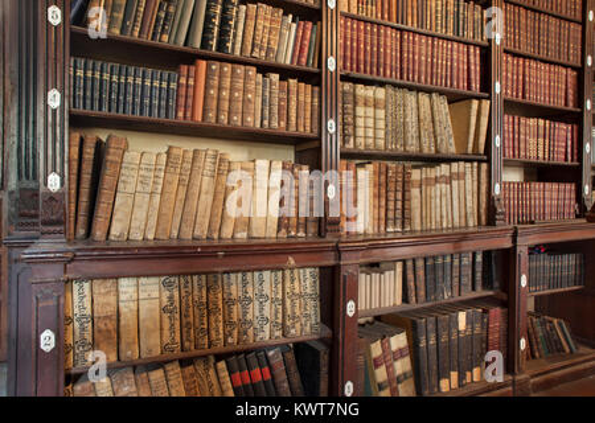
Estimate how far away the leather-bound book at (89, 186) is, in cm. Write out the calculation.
Opposite edges: (94, 135), (83, 238)
Actual size ≈ 33.6 cm
Apparent size = √((94 − 83)² + (238 − 135)²) = 104 px
Focal length ≈ 370 px
Distance = focal length × actual size / apparent size = 370 × 33.6 / 104 = 119.5 cm
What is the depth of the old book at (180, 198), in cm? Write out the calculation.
Opposite edges: (188, 148), (173, 238)
Actual size ≈ 31.7 cm
Apparent size = √((188 − 173)² + (238 − 148)²) = 91 px
Distance = focal length × actual size / apparent size = 370 × 31.7 / 91 = 128.9 cm
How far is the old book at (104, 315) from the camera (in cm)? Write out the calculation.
Opposite edges: (108, 279), (108, 361)
Actual size ≈ 25.8 cm
Apparent size = 361 − 279 = 82 px
Distance = focal length × actual size / apparent size = 370 × 25.8 / 82 = 116.4 cm
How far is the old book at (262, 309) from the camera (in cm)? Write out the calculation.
Opposite edges: (262, 270), (262, 340)
Actual size ≈ 25.8 cm
Apparent size = 340 − 270 = 70 px
Distance = focal length × actual size / apparent size = 370 × 25.8 / 70 = 136.4 cm
